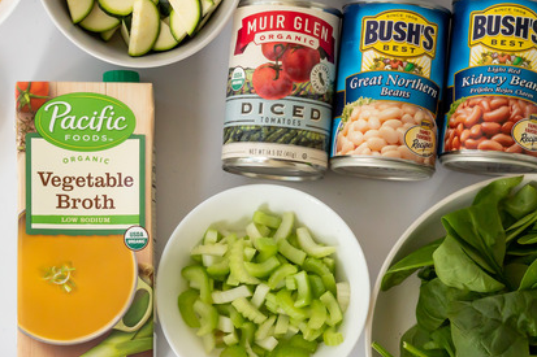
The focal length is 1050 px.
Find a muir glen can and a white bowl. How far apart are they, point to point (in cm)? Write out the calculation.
Muir glen can: at (280, 88), depth ~ 65.6 cm
White bowl: at (238, 218), depth ~ 69.6 cm
Offset across the image ~ 8.8 cm
Depth offset = 69.6 - 65.6 = 4.0 cm
Straight-line distance = sqrt(offset across the image**2 + depth offset**2) = sqrt(8.8**2 + 4.0**2) = 9.7 cm
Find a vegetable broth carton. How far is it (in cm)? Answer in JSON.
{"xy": [86, 229], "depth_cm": 68.0}
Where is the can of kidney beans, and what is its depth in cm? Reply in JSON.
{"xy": [499, 85], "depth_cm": 65.0}
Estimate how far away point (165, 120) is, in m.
0.73
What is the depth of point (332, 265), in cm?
68.5
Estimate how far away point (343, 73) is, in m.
0.67
